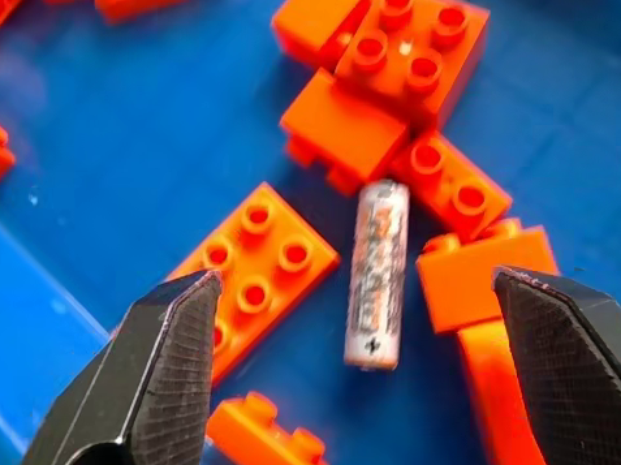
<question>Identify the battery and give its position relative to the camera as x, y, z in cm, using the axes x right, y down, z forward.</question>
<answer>(1.4, 0.5, 12.2)</answer>
